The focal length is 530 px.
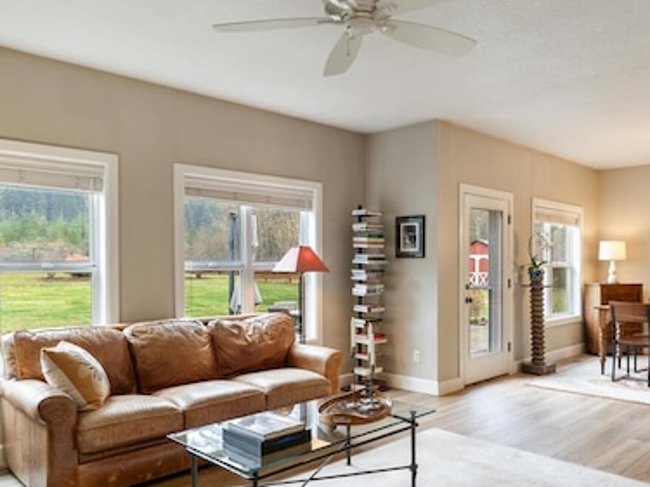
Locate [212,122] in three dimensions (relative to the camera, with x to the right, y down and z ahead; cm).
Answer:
(-92, -101, 467)

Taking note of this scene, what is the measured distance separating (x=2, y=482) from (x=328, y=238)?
10.5 ft

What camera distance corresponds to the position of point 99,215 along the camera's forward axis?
4138 mm

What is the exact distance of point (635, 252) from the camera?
7.11m

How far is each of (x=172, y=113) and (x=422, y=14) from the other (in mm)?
2283

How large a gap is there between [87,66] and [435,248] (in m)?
3.17

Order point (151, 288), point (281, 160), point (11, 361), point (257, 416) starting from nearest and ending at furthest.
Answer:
point (257, 416) → point (11, 361) → point (151, 288) → point (281, 160)

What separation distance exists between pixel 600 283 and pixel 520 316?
2.02 meters

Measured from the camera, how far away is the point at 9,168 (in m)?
3.76

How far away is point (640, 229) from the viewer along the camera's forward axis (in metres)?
7.06

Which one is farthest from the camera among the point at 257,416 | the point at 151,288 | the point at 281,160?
the point at 281,160

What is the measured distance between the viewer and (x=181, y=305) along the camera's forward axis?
4404 mm

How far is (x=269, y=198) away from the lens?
5.03 m

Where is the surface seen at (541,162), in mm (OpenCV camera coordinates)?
(2734, -1022, 6458)

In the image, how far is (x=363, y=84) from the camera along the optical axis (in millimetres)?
4161

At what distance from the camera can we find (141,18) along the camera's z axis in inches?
125

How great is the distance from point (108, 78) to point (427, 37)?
2642mm

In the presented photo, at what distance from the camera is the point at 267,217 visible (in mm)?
5105

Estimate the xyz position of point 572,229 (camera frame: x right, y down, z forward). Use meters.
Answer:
(3.50, -0.20, 7.14)

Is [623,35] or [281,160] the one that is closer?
[623,35]

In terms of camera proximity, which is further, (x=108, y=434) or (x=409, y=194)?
(x=409, y=194)

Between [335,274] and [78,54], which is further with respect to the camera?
[335,274]

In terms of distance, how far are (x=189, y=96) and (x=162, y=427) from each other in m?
2.64
